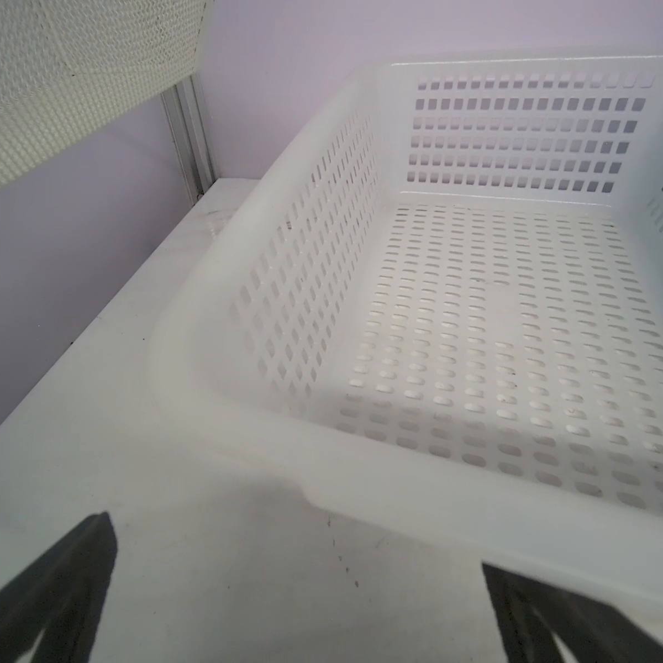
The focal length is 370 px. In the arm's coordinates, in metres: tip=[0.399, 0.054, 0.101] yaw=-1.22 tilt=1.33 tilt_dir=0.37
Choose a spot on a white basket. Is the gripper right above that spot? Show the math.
White basket: at (354, 452)
Where the gripper would land: (318, 632)
Error right in the image ≈ 0.016 m
Error up in the image ≈ 0.013 m
Image right, in the arm's axes = (cos(yaw), sin(yaw)) = (cos(-1.22), sin(-1.22)) = (0.344, -0.939)
Image up, in the arm's axes = (-sin(yaw), cos(yaw)) = (0.939, 0.344)
Move = error right × image right + error up × image up = 0.016 × (0.344, -0.939) + 0.013 × (0.939, 0.344) = (0.018, -0.011) m
New position = tip + move = (0.399, 0.054) + (0.018, -0.011) = (0.417, 0.043) m
Length of the move = √(0.018² + (-0.011)²) = 0.021 m
Lined up (within 0.02 m)? 0.021 ≥ 0.02, so no
